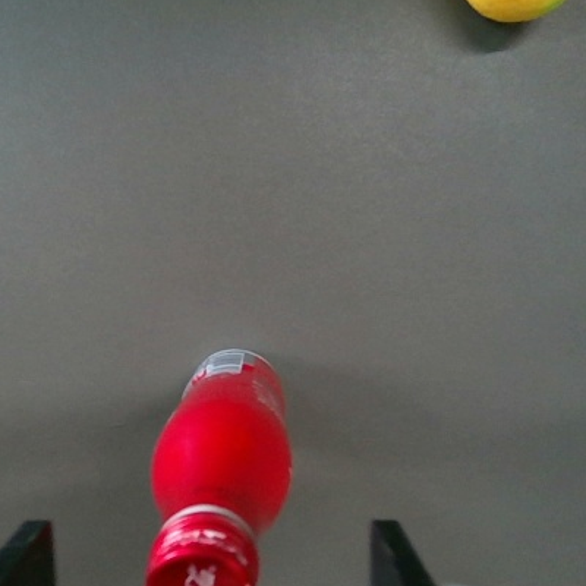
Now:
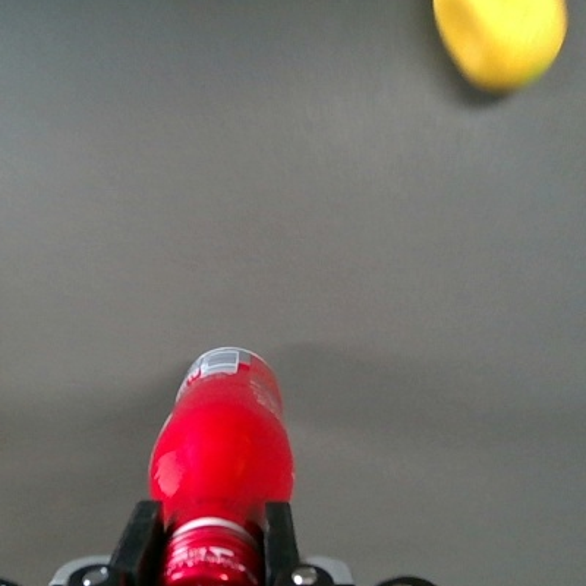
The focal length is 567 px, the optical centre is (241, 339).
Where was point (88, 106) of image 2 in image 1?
[28, 61]
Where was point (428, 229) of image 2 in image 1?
[433, 194]
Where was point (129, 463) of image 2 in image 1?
[92, 481]
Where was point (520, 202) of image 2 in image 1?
[541, 159]
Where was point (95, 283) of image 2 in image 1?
[44, 270]
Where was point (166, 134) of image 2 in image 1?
[120, 91]
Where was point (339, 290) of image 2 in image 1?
[330, 270]
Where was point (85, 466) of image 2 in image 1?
[41, 486]
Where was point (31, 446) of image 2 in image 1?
out of view
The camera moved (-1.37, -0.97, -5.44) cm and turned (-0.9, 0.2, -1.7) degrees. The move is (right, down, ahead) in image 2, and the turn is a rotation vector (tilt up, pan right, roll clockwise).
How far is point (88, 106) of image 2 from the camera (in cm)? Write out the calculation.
Match in image 1: (28, 61)
Lens distortion: small
Corrected for the turn = (28, 61) rotated by (0.9, -0.2, 1.7) degrees = (33, 43)
Parallax in y = 43 - 106 = -63 px
Pixels from centre = 43 - 339 = -296 px
Depth = (focal length * move down - pixels from centre * move ahead) / parallax = (567 * (-0.97) - (-296) * (-5.44)) / (-63) = (-549.99 - 1610.24) / (-63) = -2160.23 / (-63) = 34.3 cm
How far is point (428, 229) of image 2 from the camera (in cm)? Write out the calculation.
Match in image 1: (433, 194)
Lens distortion: small
Corrected for the turn = (433, 194) rotated by (0.9, -0.2, 1.7) degrees = (436, 190)
Parallax in y = 190 - 229 = -39 px
Pixels from centre = 190 - 339 = -149 px
Depth = (focal length * move down - pixels from centre * move ahead) / parallax = (567 * (-0.97) - (-149) * (-5.44)) / (-39) = (-549.99 - 810.56) / (-39) = -1360.55 / (-39) = 34.9 cm
